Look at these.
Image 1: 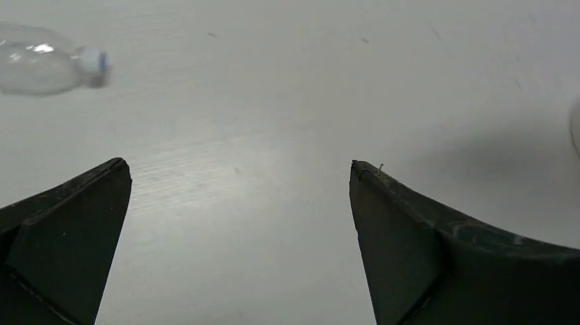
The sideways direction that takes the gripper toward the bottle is left.
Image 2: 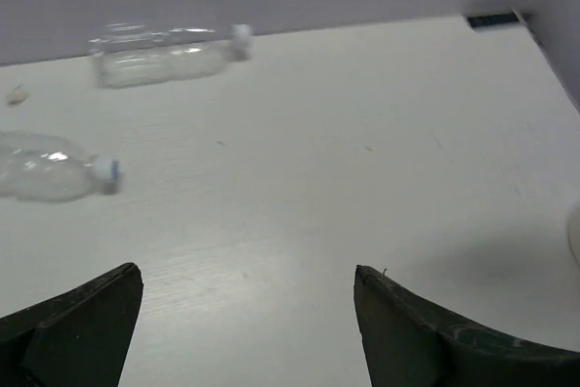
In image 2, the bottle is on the left.
